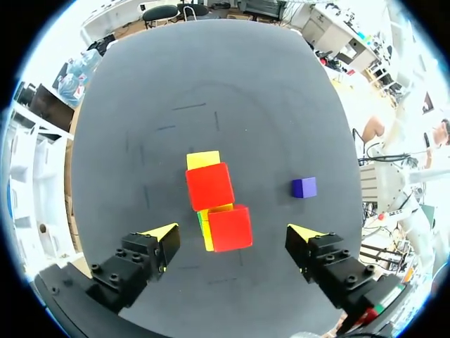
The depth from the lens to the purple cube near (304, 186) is 21.0 cm.
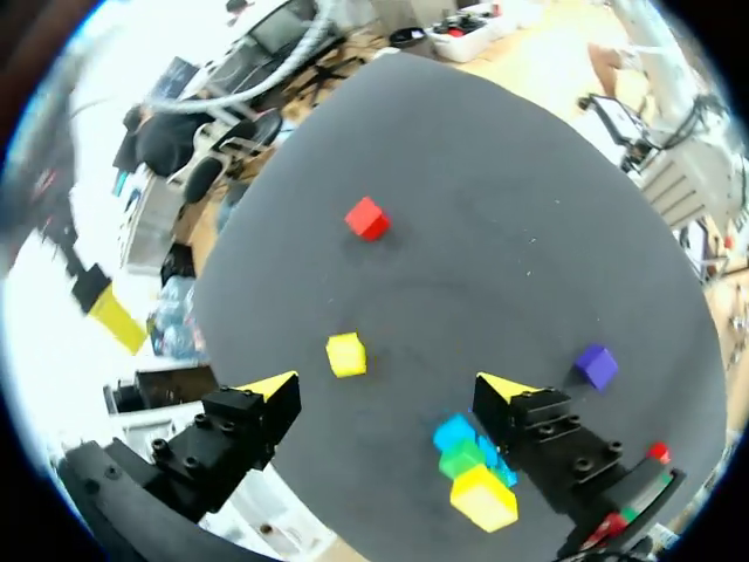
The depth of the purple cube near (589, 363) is 15.9 cm.
